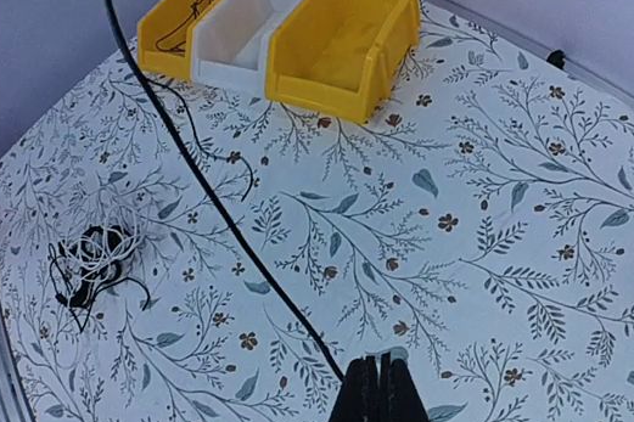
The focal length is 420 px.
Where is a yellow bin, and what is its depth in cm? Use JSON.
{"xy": [337, 52], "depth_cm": 49.0}
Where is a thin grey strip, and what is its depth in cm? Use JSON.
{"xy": [537, 49], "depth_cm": 47.2}
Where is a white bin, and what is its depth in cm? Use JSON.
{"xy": [231, 37], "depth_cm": 50.5}
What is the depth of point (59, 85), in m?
0.610
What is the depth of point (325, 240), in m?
0.363
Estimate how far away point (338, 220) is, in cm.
37.1
